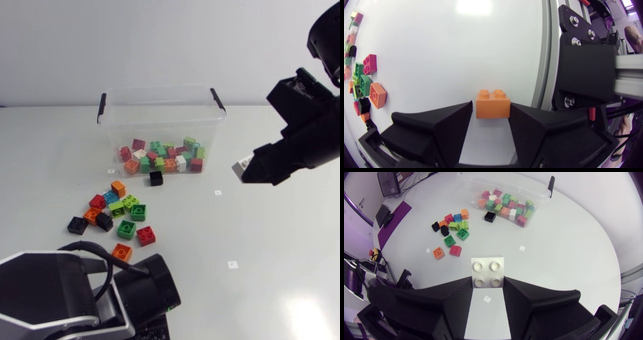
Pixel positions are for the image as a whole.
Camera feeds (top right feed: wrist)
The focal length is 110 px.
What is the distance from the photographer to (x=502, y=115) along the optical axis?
3.58 inches

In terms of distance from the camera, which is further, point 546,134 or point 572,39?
point 572,39

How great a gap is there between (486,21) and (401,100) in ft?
0.547

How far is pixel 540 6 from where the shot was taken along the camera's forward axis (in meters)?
0.123

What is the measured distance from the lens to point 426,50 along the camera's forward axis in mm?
116

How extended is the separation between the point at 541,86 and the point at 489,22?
0.328 feet

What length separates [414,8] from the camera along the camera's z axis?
0.363 ft

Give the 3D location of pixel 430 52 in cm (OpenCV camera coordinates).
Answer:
(-7.3, -3.0, 11.7)

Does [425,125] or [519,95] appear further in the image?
[519,95]

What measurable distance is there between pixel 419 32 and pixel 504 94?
0.136 metres

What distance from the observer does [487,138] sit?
127 mm

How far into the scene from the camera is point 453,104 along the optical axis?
0.122 m

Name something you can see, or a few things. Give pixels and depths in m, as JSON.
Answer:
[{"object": "orange brick", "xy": [492, 103], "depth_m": 0.090}]

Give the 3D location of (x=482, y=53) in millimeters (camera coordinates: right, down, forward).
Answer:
(-8, -26, 121)

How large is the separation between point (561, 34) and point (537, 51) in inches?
1.76

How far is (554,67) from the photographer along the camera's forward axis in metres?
0.091

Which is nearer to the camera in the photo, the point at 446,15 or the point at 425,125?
the point at 425,125

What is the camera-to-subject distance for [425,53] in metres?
0.116
